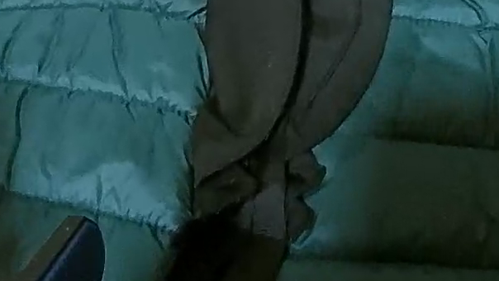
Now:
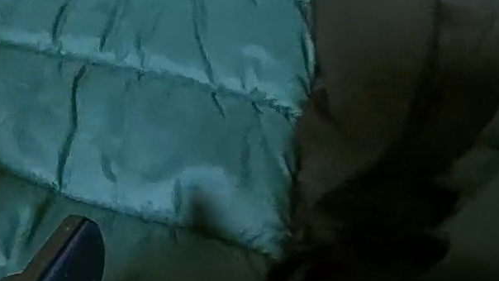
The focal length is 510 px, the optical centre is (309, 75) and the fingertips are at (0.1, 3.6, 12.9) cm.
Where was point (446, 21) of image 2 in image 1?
[316, 29]
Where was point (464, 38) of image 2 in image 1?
[331, 43]
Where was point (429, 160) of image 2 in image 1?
[301, 145]
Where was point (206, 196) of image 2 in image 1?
[120, 185]
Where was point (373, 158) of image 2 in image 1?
[252, 145]
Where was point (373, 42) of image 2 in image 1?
[253, 52]
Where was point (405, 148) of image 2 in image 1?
[281, 136]
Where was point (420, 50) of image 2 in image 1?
[292, 56]
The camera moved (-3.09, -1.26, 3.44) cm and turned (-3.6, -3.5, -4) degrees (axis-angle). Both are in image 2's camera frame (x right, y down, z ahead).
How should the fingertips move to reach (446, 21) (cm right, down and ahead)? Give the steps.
In image 1: (316, 29)
Lens distortion: small
Without the rotation = (316, 29) rotated by (3.6, 3.5, 4) degrees = (352, -2)
Parallax in x = 352 − 446 = -94 px
Pixels from centre = 352 − 309 = 43 px
Depth = (focal length × move right − pixels from centre × move ahead) ÷ parallax = (510 × (-3.09) − 43 × 3.44) ÷ (-94) = (-1575.9 − 147.92) ÷ (-94) = -1723.82 ÷ (-94) = 18.3 cm
Right of the camera ≈ 5.1 cm
Down from the camera ≈ -2.0 cm
Offset = (right, down, depth) − fingertips = (5.1, -2.0, 18.3) − (0.1, 3.6, 12.9) = (5.0, -5.6, 5.4) cm
Between the fingers? no
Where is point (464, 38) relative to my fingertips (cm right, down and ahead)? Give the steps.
In image 1: (331, 43)
Lens distortion: small
Without the rotation = (331, 43) rotated by (3.6, 3.5, 4) degrees = (366, 13)
Parallax in x = 366 − 464 = -98 px
Pixels from centre = 366 − 309 = 57 px
Depth = (focal length × move right − pixels from centre × move ahead) ÷ parallax = (510 × (-3.09) − 57 × 3.44) ÷ (-98) = (-1575.9 − 196.08) ÷ (-98) = -1771.98 ÷ (-98) = 18.1 cm
Right of the camera ≈ 5.7 cm
Down from the camera ≈ -1.4 cm
Offset = (right, down, depth) − fingertips = (5.7, -1.4, 18.1) − (0.1, 3.6, 12.9) = (5.6, -5.0, 5.2) cm
Between the fingers? no
